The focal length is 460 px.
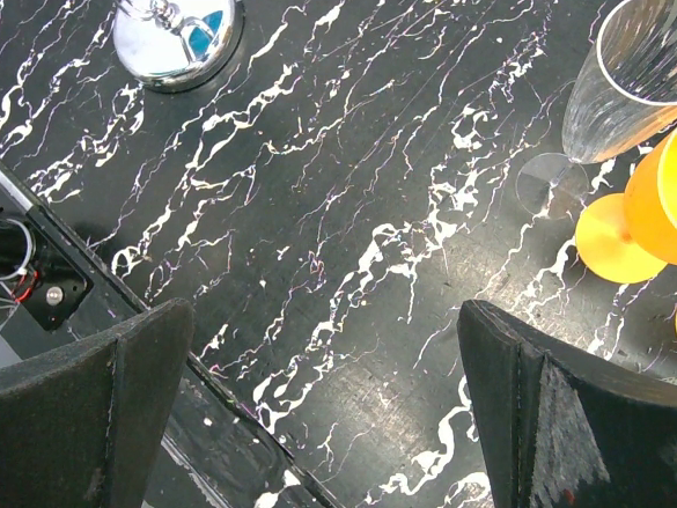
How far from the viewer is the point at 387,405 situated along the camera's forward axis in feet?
1.27

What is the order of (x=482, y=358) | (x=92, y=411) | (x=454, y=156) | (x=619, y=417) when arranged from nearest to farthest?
(x=619, y=417) < (x=92, y=411) < (x=482, y=358) < (x=454, y=156)

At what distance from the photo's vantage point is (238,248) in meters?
0.44

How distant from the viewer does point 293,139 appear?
446 mm

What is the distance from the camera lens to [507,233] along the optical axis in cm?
38.7

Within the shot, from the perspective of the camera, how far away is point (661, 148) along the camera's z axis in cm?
22.4

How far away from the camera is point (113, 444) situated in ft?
0.32

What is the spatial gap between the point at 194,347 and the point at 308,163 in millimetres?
207

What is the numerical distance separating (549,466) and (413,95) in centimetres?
38.9

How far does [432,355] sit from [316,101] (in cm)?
26.4

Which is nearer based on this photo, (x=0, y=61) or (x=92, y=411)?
(x=92, y=411)

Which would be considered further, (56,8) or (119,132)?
(56,8)

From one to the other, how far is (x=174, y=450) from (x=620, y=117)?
0.44 metres

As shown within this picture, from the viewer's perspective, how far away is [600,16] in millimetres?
396

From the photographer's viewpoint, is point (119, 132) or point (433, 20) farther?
point (119, 132)

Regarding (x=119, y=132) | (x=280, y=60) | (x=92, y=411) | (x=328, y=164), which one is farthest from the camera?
(x=119, y=132)

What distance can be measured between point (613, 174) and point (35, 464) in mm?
423

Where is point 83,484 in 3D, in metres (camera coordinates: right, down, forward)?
(-0.048, 0.043, 0.086)

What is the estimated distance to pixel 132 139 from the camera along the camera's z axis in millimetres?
491

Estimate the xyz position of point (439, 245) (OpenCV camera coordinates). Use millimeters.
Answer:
(88, -7, 399)

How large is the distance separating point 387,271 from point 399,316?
41 mm

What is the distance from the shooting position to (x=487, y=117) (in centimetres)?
40.6

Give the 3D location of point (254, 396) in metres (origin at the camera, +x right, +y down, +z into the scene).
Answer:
(-0.077, 0.130, 0.417)
